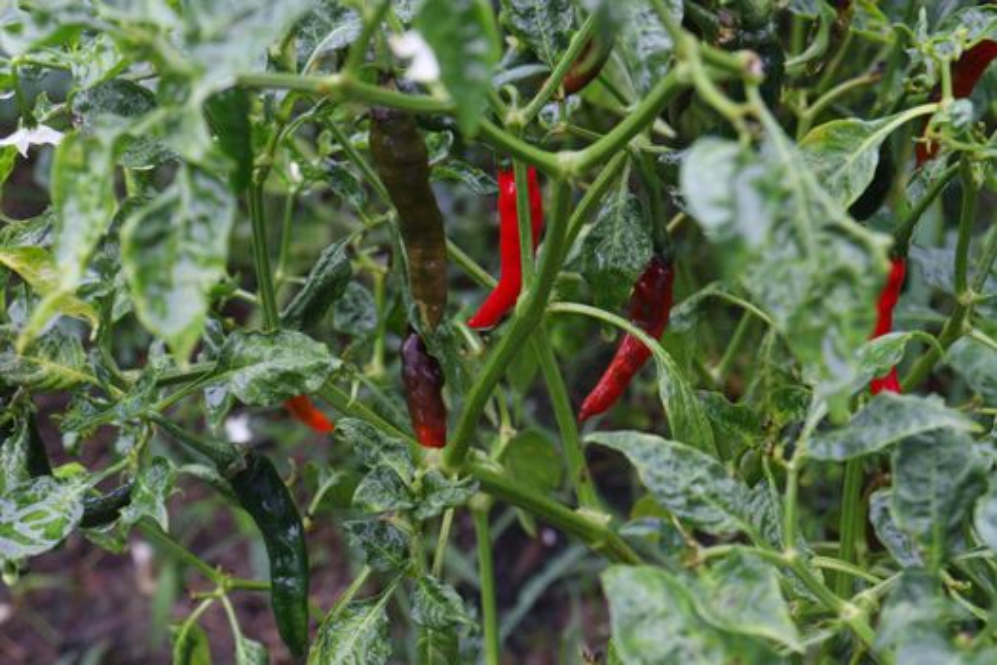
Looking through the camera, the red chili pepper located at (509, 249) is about 83.4 centimetres away.
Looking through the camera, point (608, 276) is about 80.2 centimetres away.
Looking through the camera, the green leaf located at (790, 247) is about 56.9 centimetres away.
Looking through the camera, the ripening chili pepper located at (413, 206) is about 74.6 centimetres away.
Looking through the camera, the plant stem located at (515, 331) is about 74.1 centimetres away.
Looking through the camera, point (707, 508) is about 65.9 centimetres away.
